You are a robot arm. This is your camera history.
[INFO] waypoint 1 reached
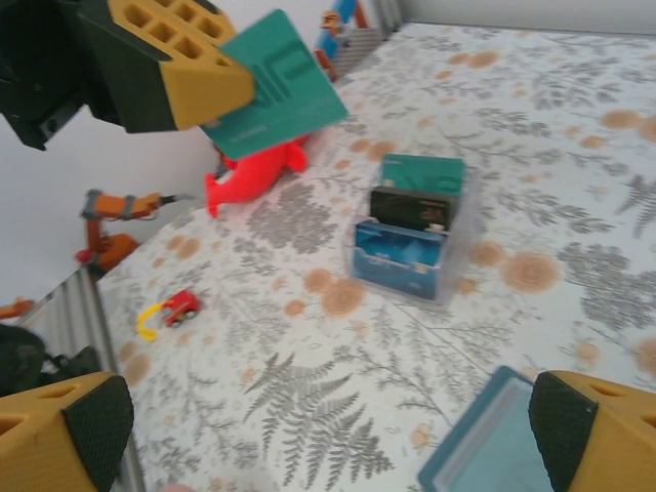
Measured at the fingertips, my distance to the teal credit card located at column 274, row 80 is 14.2 centimetres.
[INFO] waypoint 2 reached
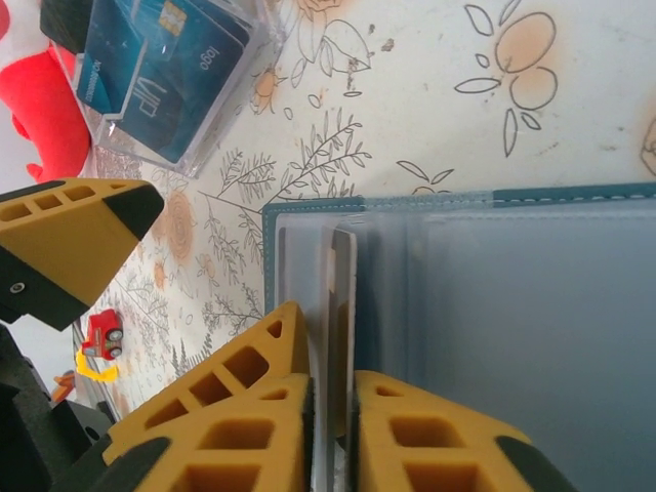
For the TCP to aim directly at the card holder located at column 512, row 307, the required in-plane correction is 4.0 centimetres right and 2.0 centimetres up.
